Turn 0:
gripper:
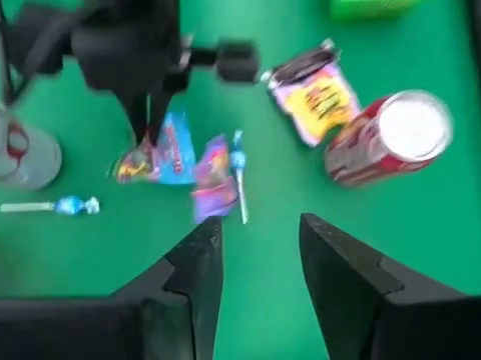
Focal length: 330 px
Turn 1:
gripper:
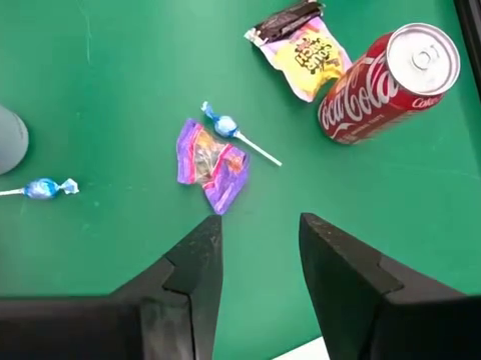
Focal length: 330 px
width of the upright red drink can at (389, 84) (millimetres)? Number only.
58
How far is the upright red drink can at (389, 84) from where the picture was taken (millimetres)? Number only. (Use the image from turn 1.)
225
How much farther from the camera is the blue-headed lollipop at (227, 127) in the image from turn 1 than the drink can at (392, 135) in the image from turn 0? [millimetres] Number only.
77
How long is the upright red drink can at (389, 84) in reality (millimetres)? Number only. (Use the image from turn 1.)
122
